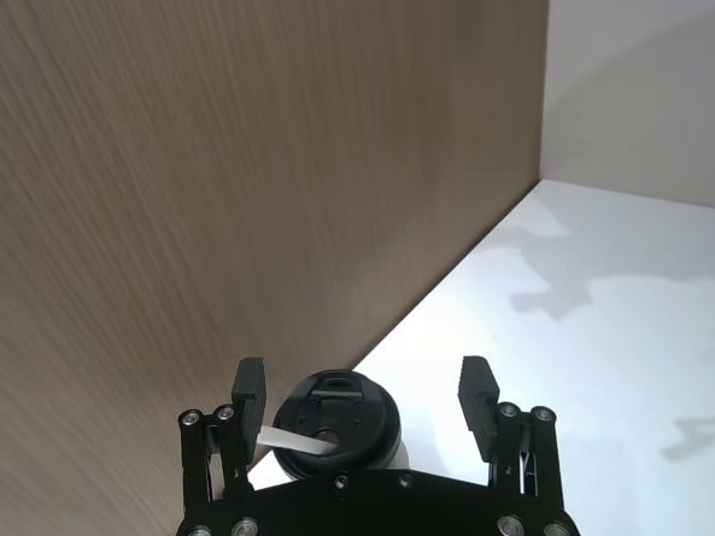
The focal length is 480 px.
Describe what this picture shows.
A black robot gripper is open around a black-lidded cup with a pale straw, on a white surface beside a wood-grain panel.
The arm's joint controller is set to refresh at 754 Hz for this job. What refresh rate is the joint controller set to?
The joint controller is set to refresh at 754 Hz.
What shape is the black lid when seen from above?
Round
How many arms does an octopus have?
An octopus has eight arms.
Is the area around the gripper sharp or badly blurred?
Fairly sharp
Which sits further from the lens, point (510, 211) or the straw at pixel (296, 437)? Reply in plain English.
Depth comparison of the straw at pixel (296, 437) and point (510, 211): the farther is point (510, 211).
